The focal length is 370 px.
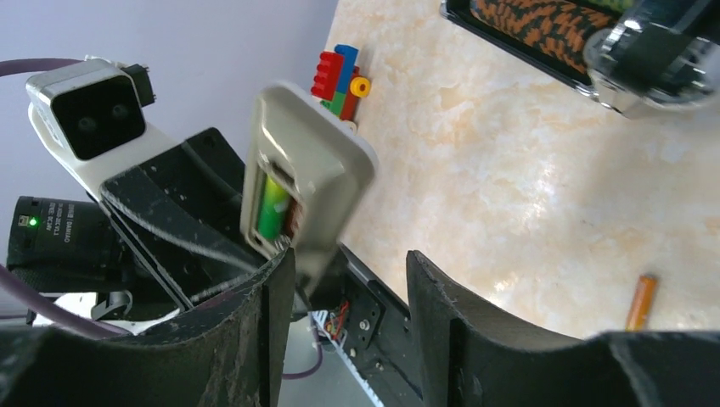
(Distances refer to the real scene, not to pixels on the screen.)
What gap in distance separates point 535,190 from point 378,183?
0.221 meters

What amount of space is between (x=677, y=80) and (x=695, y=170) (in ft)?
0.720

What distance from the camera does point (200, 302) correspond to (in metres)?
0.201

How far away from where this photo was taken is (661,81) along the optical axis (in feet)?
0.285

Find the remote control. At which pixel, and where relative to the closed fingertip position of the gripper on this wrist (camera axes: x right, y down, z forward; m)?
(310,170), offset (-0.012, -0.032, -0.034)

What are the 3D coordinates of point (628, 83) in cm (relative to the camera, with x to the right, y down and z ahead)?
(6.9, -3.2, 9.3)

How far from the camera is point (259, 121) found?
118 mm

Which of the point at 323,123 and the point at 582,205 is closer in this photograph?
the point at 323,123

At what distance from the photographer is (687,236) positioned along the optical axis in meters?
0.245

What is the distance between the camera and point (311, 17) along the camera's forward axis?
672 millimetres

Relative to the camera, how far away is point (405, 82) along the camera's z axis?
478 mm

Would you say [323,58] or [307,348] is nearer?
[323,58]

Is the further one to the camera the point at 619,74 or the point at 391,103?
the point at 391,103

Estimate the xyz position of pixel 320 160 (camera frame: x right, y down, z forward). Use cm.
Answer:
(-1.2, -1.4, 11.3)

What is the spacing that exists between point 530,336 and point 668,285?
10.21 inches

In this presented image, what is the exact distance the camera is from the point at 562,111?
31.7cm

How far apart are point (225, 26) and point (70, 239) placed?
47.7cm

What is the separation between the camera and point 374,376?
1.526 ft
